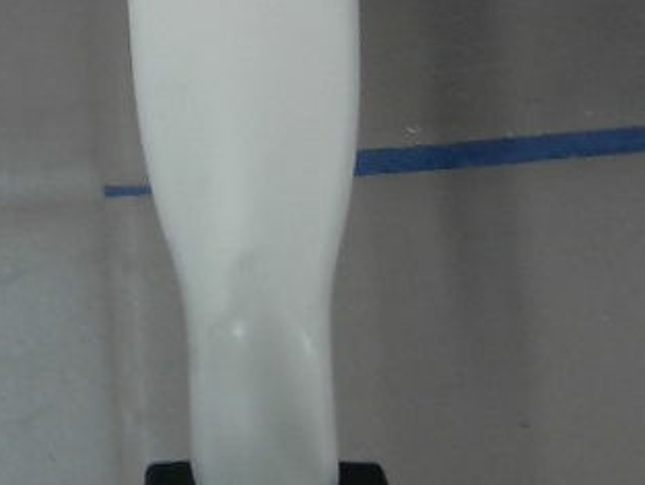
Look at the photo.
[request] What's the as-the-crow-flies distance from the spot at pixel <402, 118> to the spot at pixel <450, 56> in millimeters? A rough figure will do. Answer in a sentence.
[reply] The direct distance between the spot at pixel <402, 118> and the spot at pixel <450, 56> works out to 29 millimetres.
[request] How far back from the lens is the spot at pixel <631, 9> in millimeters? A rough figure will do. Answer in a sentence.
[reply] From the lens, the spot at pixel <631, 9> is about 371 millimetres away.
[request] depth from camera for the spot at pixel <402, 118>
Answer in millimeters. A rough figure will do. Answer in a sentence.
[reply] The image puts the spot at pixel <402, 118> at a depth of 363 millimetres.
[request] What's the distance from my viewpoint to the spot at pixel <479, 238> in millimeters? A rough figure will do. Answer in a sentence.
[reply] From the viewpoint of this photo, the spot at pixel <479, 238> is 375 millimetres away.
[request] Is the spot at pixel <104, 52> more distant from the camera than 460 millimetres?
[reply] no
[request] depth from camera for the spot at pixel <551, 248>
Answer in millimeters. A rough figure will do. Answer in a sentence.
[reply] Seen from the camera, the spot at pixel <551, 248> lies at a depth of 381 millimetres.
